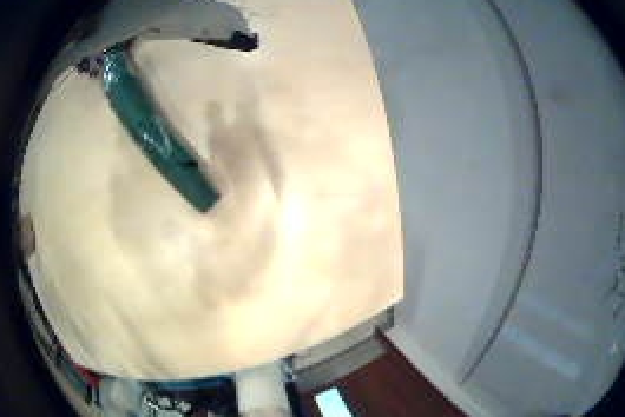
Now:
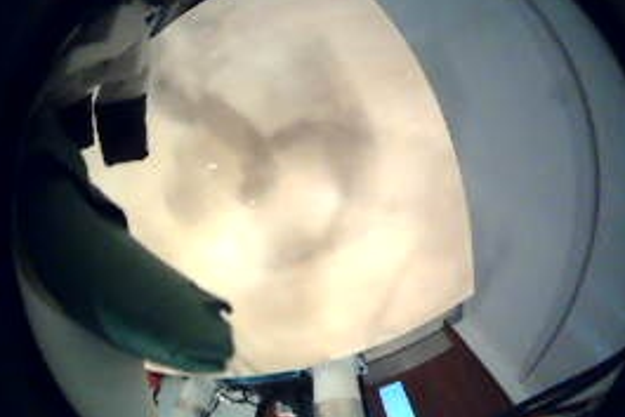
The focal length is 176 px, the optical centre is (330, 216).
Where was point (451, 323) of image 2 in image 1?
[383, 330]
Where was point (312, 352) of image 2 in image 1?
[234, 360]
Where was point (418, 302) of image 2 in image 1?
[345, 305]
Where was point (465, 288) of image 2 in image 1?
[394, 293]
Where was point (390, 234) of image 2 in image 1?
[317, 228]
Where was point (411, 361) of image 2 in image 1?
[344, 367]
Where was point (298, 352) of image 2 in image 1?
[220, 358]
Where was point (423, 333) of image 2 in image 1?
[354, 339]
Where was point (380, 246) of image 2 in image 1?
[305, 240]
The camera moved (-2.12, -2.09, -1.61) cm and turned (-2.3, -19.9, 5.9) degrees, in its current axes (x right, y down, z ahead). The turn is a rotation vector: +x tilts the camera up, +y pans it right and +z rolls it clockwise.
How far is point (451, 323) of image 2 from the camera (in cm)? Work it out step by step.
Match in image 1: (383, 330)
Lens distortion: too large to triangulate
Estimated depth ~ 109.2 cm
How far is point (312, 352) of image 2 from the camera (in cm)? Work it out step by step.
Match in image 1: (234, 360)
Lens distortion: too large to triangulate
Estimated depth ~ 28.6 cm
